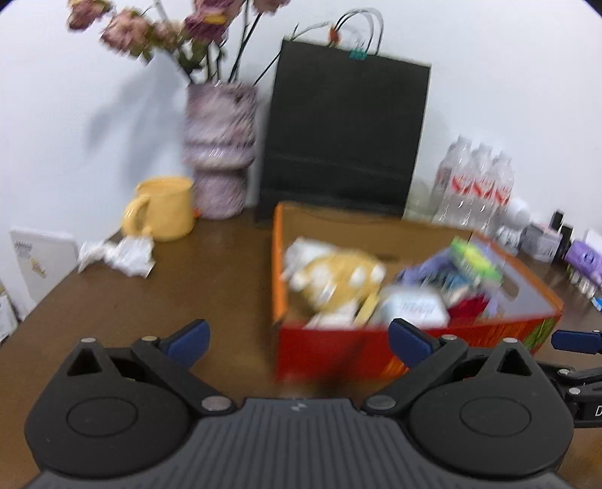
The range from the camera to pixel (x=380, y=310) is 25.5cm.
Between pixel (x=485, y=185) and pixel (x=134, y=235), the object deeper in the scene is pixel (x=485, y=185).
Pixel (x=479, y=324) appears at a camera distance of 19.1cm.
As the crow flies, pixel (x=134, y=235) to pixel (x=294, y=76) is 34.0cm.
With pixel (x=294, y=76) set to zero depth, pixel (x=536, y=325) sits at -17.3cm.
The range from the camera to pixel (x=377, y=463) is 4.0cm.
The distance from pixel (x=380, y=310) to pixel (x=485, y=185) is 45.5cm.
